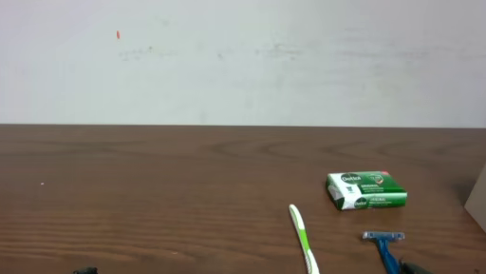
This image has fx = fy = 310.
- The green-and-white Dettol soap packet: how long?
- It measures roughly 9.2 cm.
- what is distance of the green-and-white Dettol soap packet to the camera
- Looks like 38.5 cm.
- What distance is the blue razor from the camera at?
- Roughly 33.9 cm from the viewpoint.
